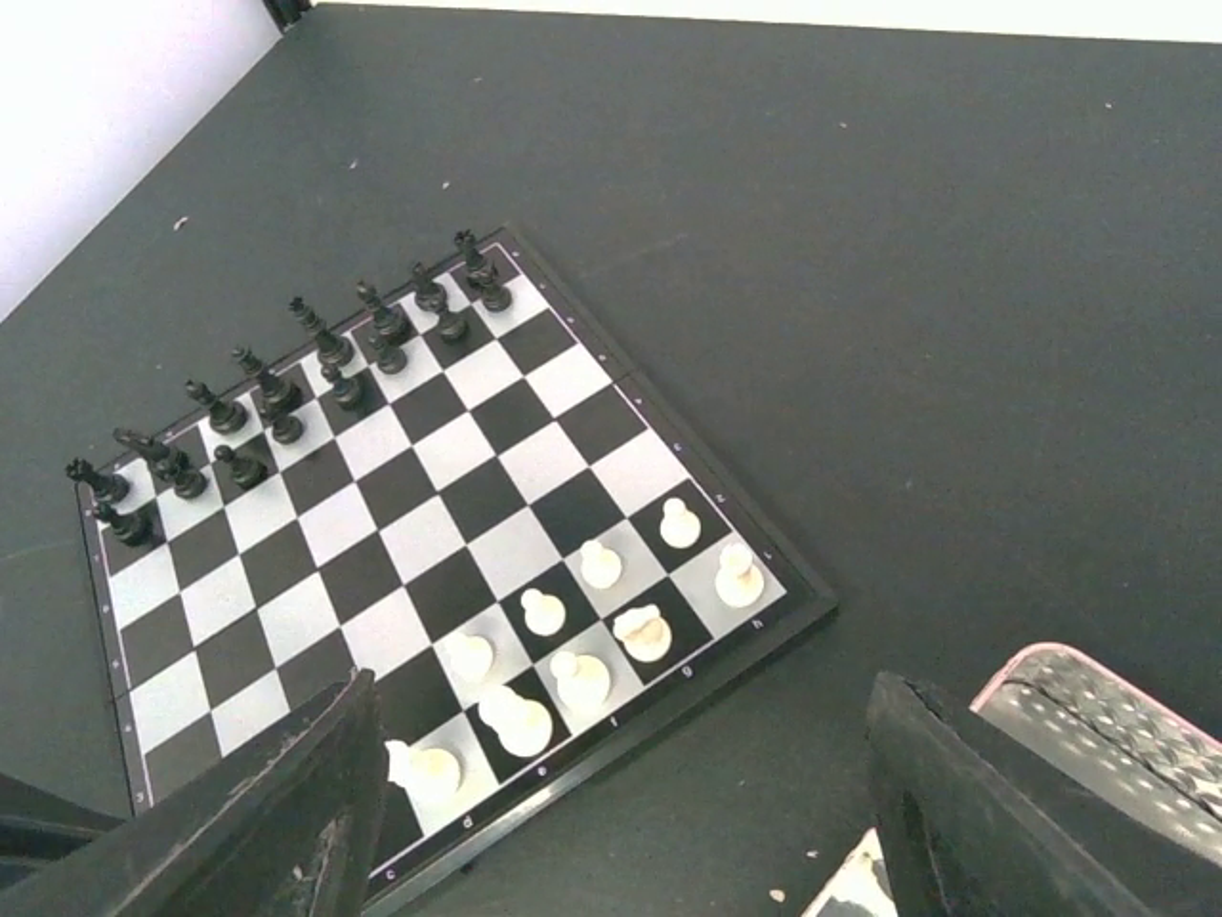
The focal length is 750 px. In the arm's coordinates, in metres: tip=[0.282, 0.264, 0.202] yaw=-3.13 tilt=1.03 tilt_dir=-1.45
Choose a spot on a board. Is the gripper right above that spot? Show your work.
Board: at (396, 533)
Where the gripper would land: (732, 856)
Offset right in the picture ~ -0.137 m
Offset up in the picture ~ 0.129 m
Picture right, in the arm's axes = (cos(yaw), sin(yaw)) = (cos(-3.13), sin(-3.13)) = (-1.000, -0.012)
Picture up, in the arm's axes = (-sin(yaw), cos(yaw)) = (0.012, -1.000)
Move = offset right * picture right + offset up * picture up = -0.137 * (-1.000, -0.012) + 0.129 * (0.012, -1.000) = (0.139, -0.127) m
Goal = tip + move = (0.282, 0.264) + (0.139, -0.127) = (0.421, 0.137) m
Length of the move = sqrt(0.139**2 + (-0.127)**2) = 0.188 m
Lined up (within 0.02 m)? 0.188 >= 0.02, so no
